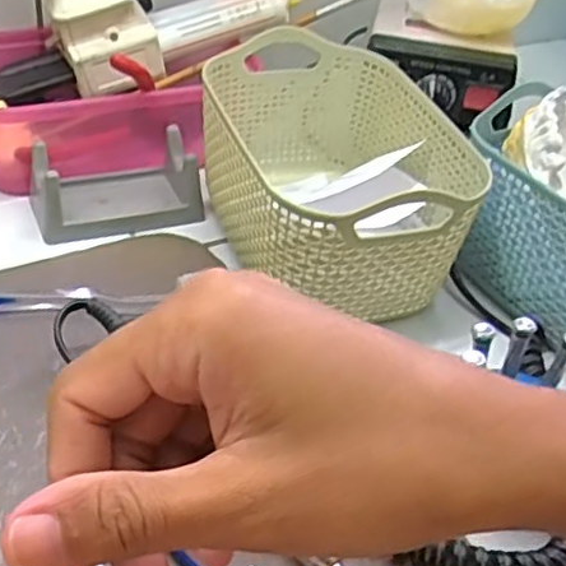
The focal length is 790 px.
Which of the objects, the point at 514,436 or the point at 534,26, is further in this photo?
the point at 534,26

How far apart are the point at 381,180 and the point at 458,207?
0.096m

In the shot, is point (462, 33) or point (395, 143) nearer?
point (395, 143)

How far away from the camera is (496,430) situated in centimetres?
18.4

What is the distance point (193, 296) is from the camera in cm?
18.8

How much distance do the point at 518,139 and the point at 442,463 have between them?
0.301m

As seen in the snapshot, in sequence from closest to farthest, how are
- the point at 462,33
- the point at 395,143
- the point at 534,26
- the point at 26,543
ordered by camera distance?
1. the point at 26,543
2. the point at 395,143
3. the point at 462,33
4. the point at 534,26

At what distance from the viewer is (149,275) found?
16.91 inches

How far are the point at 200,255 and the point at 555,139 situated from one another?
0.647ft

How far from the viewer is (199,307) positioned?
18.6 centimetres

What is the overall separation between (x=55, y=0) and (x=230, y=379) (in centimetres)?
37.1

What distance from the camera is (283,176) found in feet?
1.717

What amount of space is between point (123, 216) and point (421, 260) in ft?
0.592

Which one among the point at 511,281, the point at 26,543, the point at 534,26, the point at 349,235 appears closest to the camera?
the point at 26,543

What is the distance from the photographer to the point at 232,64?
46.5 cm

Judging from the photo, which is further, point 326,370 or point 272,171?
point 272,171

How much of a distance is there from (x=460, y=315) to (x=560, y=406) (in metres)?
0.246

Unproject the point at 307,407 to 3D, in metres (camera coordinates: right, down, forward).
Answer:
(0.006, 0.028, 0.178)

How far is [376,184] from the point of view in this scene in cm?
46.5

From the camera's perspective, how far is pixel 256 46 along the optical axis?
1.551 ft

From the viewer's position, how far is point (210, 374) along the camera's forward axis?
184 millimetres

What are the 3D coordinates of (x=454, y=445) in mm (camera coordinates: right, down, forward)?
(39, 37, 180)

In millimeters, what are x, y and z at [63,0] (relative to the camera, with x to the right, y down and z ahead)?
(-131, -168, 478)
